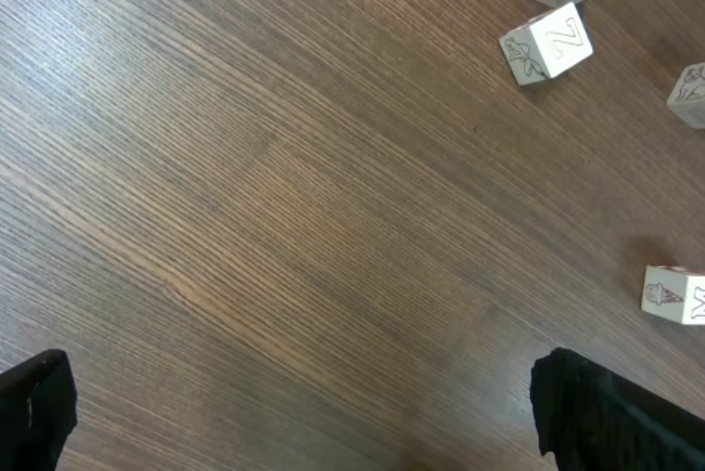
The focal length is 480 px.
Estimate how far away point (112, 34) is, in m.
0.23
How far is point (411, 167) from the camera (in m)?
0.27
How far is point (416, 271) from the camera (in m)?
0.28
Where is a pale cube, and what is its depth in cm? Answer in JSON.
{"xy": [684, 293], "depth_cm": 28.4}
